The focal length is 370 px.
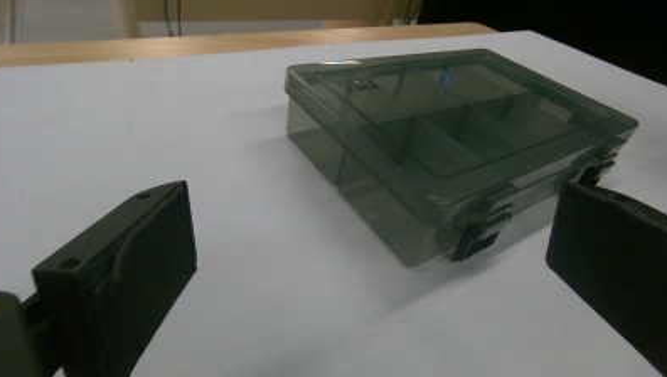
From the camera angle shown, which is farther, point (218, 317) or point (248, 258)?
point (248, 258)

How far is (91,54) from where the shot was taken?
1.103 ft

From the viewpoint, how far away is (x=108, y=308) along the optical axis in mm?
60

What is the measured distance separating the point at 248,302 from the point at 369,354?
0.053 metres

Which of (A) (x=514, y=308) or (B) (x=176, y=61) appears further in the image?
(B) (x=176, y=61)

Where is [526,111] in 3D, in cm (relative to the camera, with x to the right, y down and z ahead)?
(13.4, -5.3, 25.3)

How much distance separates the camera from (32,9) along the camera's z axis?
2.064m

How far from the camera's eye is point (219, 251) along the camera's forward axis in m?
0.167

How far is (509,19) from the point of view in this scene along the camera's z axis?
1233 millimetres

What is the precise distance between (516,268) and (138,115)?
0.244 metres

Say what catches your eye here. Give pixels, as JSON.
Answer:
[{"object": "box", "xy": [455, 138]}]

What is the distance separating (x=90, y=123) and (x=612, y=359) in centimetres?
30.1

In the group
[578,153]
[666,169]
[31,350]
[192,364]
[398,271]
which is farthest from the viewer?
[666,169]

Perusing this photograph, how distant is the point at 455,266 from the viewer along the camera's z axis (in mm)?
183

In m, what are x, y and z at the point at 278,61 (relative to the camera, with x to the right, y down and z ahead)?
(-0.051, -0.119, 0.342)

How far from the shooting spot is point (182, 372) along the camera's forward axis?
0.125 m

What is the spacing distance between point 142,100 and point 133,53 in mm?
137

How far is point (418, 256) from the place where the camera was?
17.3cm
